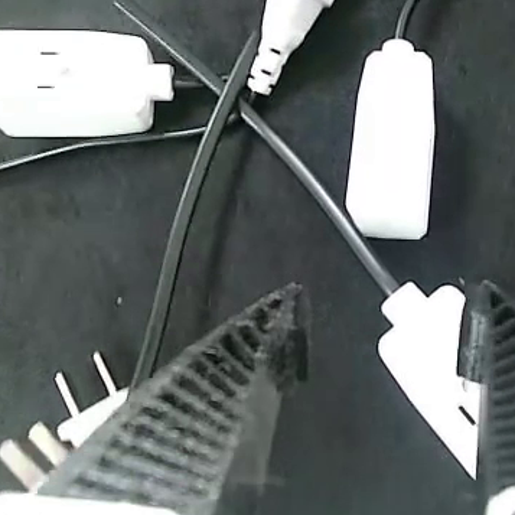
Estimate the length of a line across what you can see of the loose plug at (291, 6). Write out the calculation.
Physical span: about 1.7 cm
Endpoints: (266, 2), (318, 12)
Apparent span = sqrt((318 - 266)^2 + (12 - 2)^2) = 53 px
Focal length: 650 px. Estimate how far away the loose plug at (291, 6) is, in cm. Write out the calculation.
Depth = focal length * physical span / apparent span = 650 * 1.7 / 53 = 20.8 cm
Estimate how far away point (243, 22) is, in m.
0.221
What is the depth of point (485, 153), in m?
0.196
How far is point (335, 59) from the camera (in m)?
0.212
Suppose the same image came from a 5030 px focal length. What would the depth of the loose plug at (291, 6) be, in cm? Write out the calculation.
Depth = focal length * physical span / apparent span = 5030 * 1.7 / 53 = 161.3 cm
